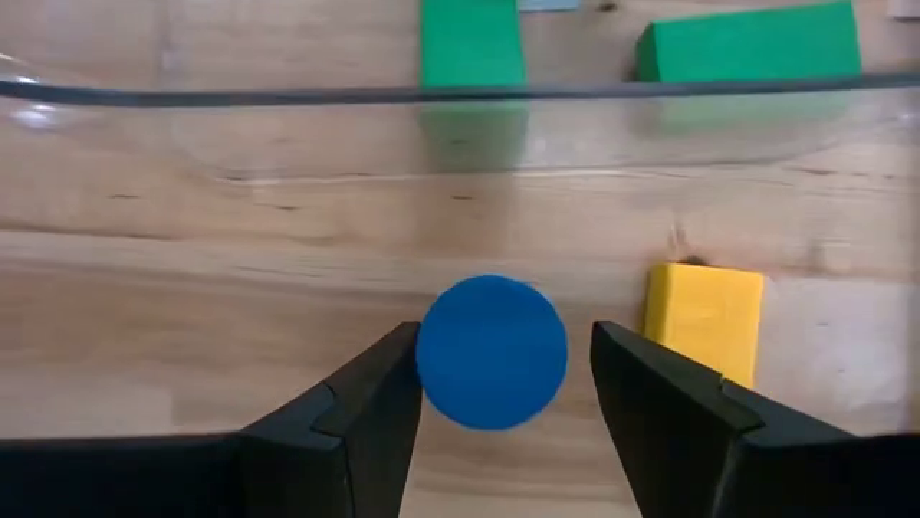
To be in line with the upright blue cylinder block, the fingertips should slide 0.6 cm left.
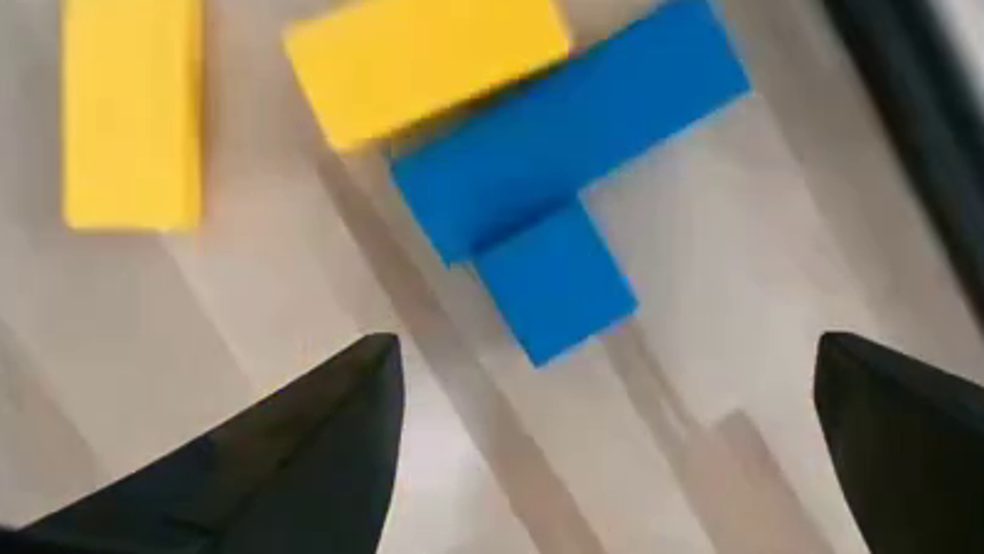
To be in line with the small blue cube, the fingertips should slide 0.9 cm left.
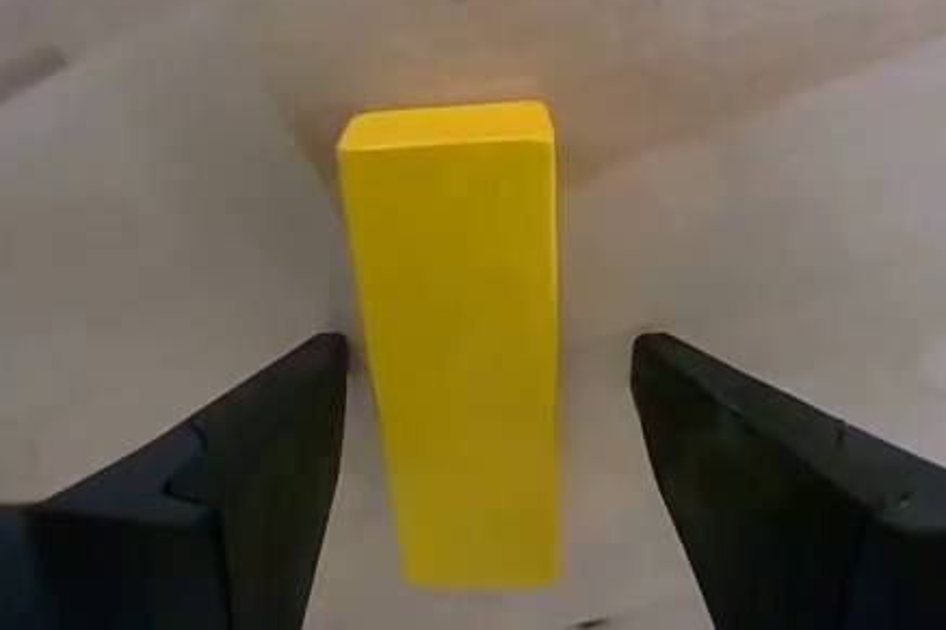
To be in line with the yellow bar at <451, 338>, the fingertips should slide 0.8 cm left.
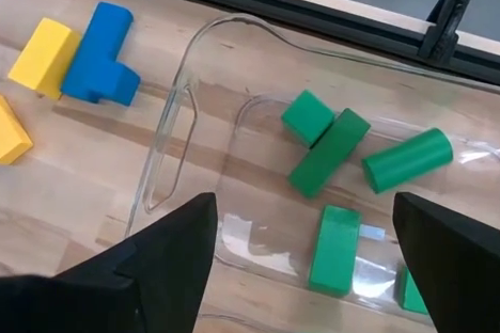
To be in line with the cylinder, the fingertips should slide 8.4 cm right.
